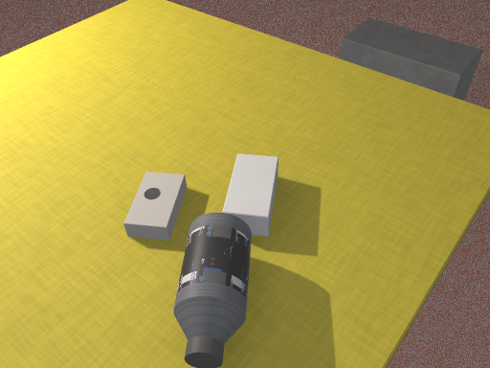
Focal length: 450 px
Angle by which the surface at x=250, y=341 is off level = 0 degrees
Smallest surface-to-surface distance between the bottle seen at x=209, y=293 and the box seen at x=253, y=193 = 23 mm
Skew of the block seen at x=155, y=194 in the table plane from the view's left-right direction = 82 degrees
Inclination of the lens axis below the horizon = 45 degrees
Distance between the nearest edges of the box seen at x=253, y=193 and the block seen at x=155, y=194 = 55 mm
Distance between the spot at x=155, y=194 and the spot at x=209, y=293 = 184 mm
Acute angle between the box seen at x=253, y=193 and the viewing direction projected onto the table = 11 degrees
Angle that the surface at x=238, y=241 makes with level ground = 44 degrees
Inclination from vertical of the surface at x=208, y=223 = 74 degrees
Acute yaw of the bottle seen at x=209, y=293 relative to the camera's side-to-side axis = 86 degrees
